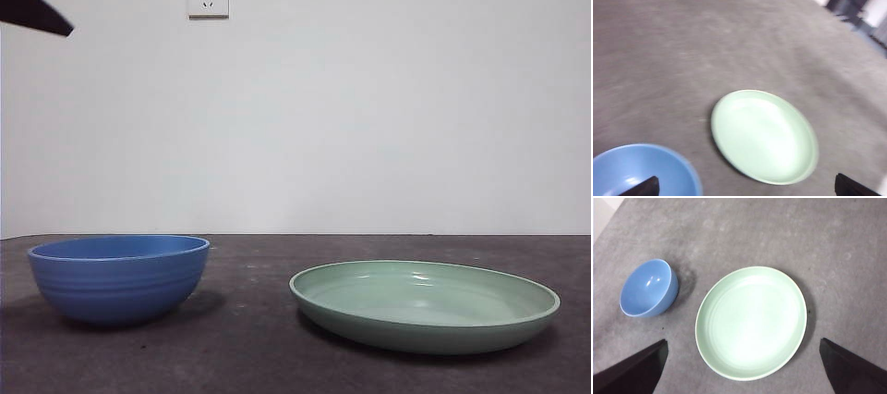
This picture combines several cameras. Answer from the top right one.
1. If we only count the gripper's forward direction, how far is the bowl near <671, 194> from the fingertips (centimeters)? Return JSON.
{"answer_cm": 16.2}
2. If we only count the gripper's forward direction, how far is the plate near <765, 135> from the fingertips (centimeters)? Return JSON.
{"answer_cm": 31.7}
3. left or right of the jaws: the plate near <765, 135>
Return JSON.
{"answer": "right"}
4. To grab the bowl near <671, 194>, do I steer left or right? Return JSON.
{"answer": "left"}
